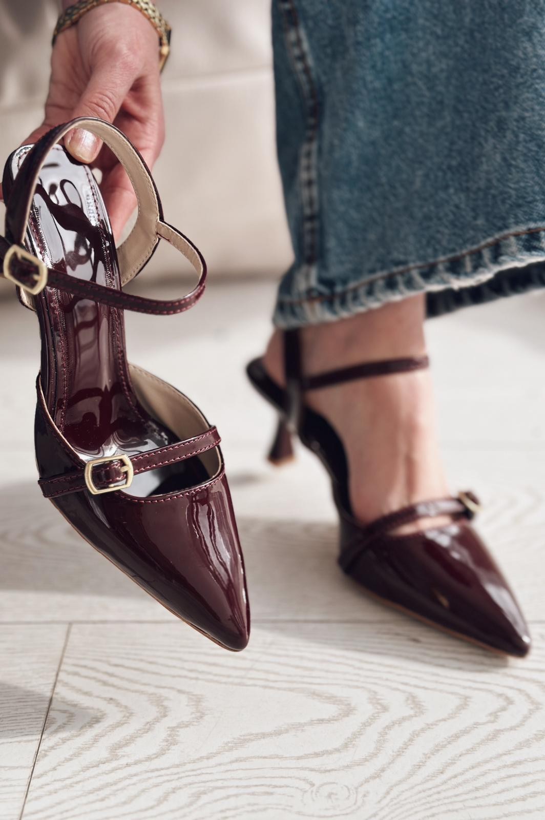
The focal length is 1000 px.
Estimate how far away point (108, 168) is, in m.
0.505
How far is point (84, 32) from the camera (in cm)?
47.4
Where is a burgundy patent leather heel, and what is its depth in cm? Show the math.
Position in the image: (388, 554)
Edges: (260, 360), (518, 655)
Apparent span = sqrt((518 - 260)^2 + (655 - 360)^2) = 392 px
True span: about 21.0 cm
Depth = focal length * true span / apparent span = 1000 * 21.0 / 392 = 53.6 cm
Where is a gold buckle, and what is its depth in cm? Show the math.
Position in the image: (111, 486)
Edges: (85, 480), (133, 467)
Apparent span = sqrt((133 - 85)^2 + (480 - 467)^2) = 50 px
True span: about 2.1 cm
Depth = focal length * true span / apparent span = 1000 * 2.1 / 50 = 42.0 cm
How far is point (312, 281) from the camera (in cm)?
57.0
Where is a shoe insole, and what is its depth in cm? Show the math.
Position in the image: (90, 330)
Edges: (26, 148), (137, 495)
Apparent span = sqrt((137 - 26)^2 + (495 - 148)^2) = 364 px
True span: about 17.1 cm
Depth = focal length * true span / apparent span = 1000 * 17.1 / 364 = 47.0 cm
